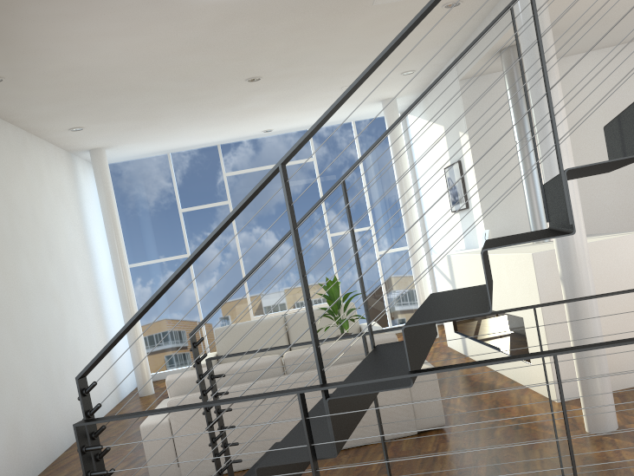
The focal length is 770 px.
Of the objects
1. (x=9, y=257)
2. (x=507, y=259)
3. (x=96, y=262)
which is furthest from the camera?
(x=96, y=262)

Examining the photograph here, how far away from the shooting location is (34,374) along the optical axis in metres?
5.17

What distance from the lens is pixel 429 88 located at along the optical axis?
9.50 ft

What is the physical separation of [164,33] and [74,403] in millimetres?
3041

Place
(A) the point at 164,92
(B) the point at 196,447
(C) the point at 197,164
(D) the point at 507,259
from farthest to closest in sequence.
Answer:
(C) the point at 197,164 → (A) the point at 164,92 → (D) the point at 507,259 → (B) the point at 196,447

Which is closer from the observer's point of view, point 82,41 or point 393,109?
point 82,41

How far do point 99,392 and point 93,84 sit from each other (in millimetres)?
2817

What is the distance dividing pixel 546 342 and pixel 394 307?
445 cm

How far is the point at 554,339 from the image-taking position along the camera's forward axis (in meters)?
4.18

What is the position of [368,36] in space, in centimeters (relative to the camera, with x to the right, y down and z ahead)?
(34, -133, 519)

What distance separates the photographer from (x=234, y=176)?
28.1ft

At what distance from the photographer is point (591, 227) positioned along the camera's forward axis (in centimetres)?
599

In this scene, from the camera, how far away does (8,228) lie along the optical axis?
529cm

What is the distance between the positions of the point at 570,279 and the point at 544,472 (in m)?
0.91

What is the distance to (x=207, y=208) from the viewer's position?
853cm

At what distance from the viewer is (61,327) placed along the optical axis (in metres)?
5.99

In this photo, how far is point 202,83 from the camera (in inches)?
222

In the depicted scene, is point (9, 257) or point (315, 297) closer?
point (9, 257)

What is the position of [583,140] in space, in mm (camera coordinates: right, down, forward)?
(2084, -759, 5990)

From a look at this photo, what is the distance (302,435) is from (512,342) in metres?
2.75

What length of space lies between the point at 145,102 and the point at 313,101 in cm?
172

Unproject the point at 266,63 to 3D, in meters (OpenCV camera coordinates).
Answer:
(-0.35, -1.20, 5.41)
